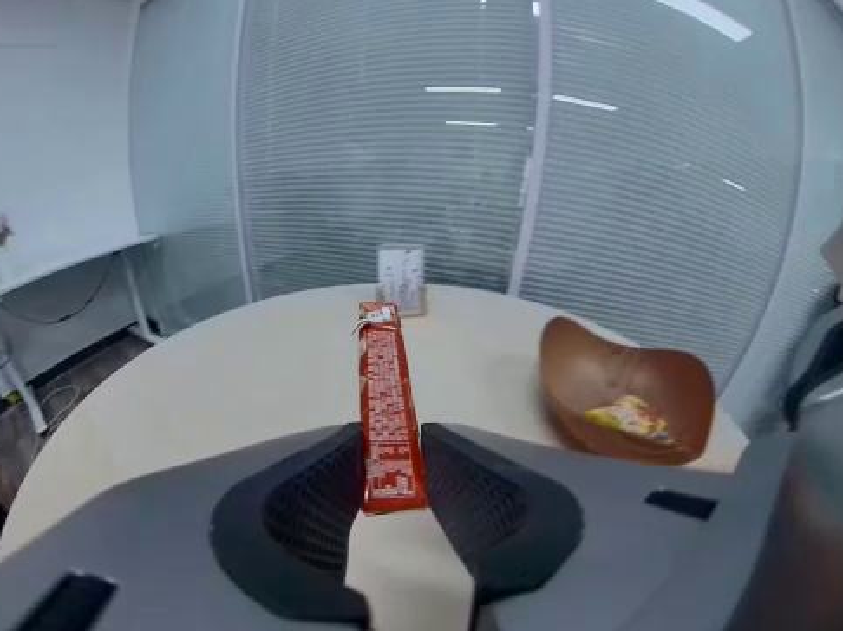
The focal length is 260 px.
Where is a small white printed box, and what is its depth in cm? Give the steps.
Pixel: (403, 278)
Edges: (379, 281), (424, 281)
Size in pixels = 424 - 379 = 45 px
Real size ~ 9.3 cm
Distance = focal length * real size / size in pixels = 260 * 9.3 / 45 = 53.7 cm
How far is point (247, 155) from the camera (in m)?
0.896
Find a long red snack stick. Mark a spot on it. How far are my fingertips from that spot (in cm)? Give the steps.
Where the fingertips would meet: at (408, 419), depth ~ 11.0 cm
Long red snack stick: at (385, 409), depth ~ 11.1 cm
Forward = object depth - fingertip depth = 11.1 - 11.0 = 0.1 cm
Right of the fingertips ~ -1.0 cm
Down from the fingertips ~ -0.4 cm
Straight-line distance = sqrt(forward**2 + right**2 + down**2) = sqrt(0.1**2 + (-1.0)**2 + (-0.4)**2) = 1.1 cm
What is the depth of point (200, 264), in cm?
119.3
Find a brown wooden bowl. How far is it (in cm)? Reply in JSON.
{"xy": [616, 378], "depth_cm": 30.4}
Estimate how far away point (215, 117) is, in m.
0.864
